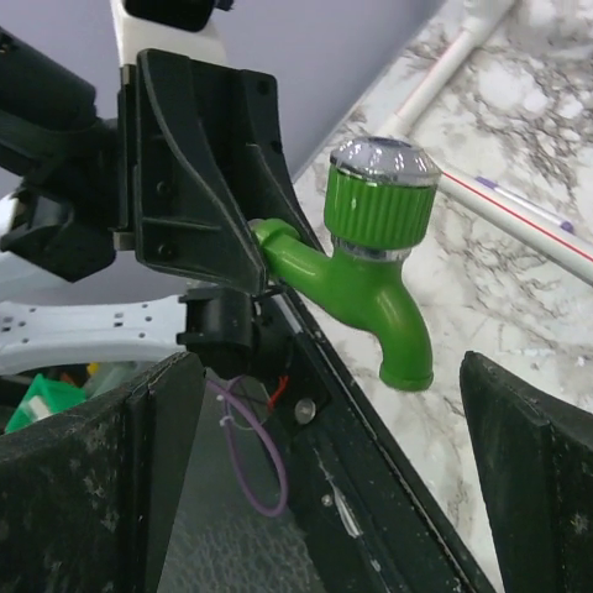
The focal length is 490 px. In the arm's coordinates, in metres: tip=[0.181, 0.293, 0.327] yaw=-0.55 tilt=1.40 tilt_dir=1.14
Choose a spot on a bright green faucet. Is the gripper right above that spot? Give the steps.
Bright green faucet: at (382, 178)
Spot straight below the gripper: (391, 392)
Gap right in the image ≈ 0.029 m
Gap up in the image ≈ 0.050 m
Image right, in the arm's axes = (cos(yaw), sin(yaw)) = (cos(-0.55), sin(-0.55)) = (0.853, -0.523)
Image up, in the arm's axes = (-sin(yaw), cos(yaw)) = (0.523, 0.853)
Move = gap right × image right + gap up × image up = 0.029 × (0.853, -0.523) + 0.050 × (0.523, 0.853) = (0.051, 0.027) m
New position = tip + move = (0.181, 0.293) + (0.051, 0.027) = (0.232, 0.320) m
Distance to move = √(0.051² + 0.027²) = 0.058 m
Lined up (within 0.02 m)? 0.058 ≥ 0.02, so no
